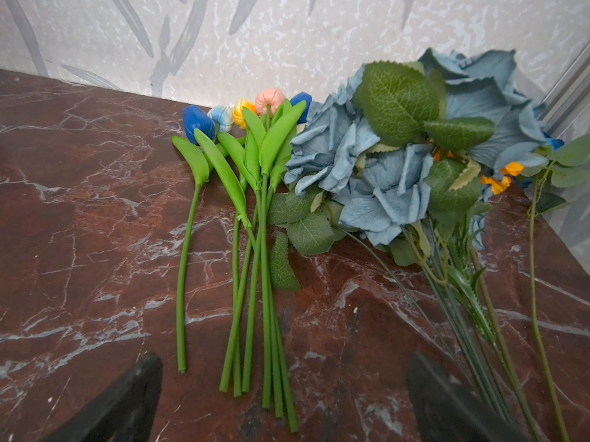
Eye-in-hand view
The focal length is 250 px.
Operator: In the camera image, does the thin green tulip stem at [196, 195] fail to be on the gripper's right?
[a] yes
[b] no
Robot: [a] yes
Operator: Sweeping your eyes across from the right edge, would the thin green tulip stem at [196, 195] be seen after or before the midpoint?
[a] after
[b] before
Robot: [a] after
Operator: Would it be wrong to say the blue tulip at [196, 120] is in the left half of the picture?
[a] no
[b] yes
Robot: [a] no
